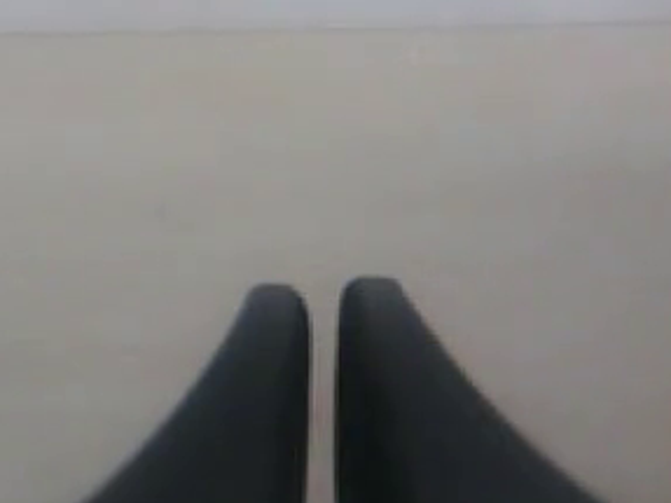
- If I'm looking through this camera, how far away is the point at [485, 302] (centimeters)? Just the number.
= 45.8
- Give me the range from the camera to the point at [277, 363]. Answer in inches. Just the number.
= 3.9
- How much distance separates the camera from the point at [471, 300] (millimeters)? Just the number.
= 459
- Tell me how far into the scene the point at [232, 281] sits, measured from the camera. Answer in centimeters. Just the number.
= 47.3
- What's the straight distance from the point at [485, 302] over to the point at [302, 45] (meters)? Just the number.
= 0.266
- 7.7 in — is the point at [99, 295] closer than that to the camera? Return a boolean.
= false
